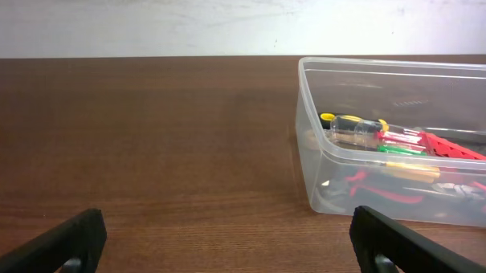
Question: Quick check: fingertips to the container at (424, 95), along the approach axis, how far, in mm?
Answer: 273 mm.

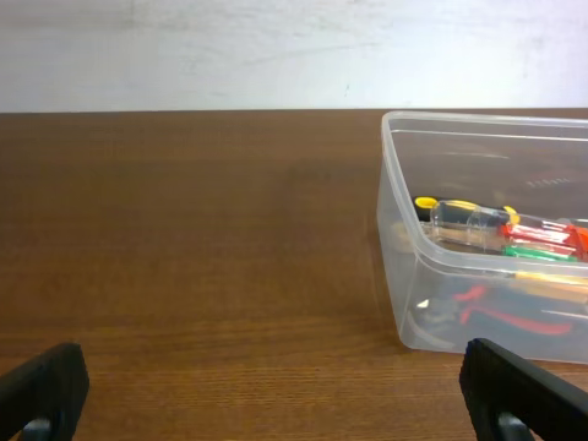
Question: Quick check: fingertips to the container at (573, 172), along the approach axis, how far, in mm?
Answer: 273 mm.

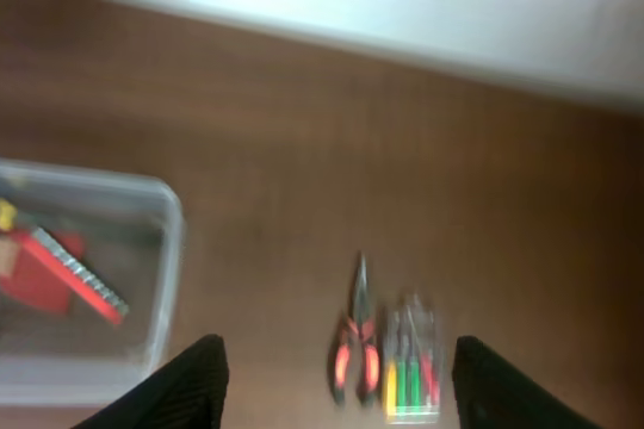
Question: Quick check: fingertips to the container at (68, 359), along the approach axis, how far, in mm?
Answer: 221 mm.

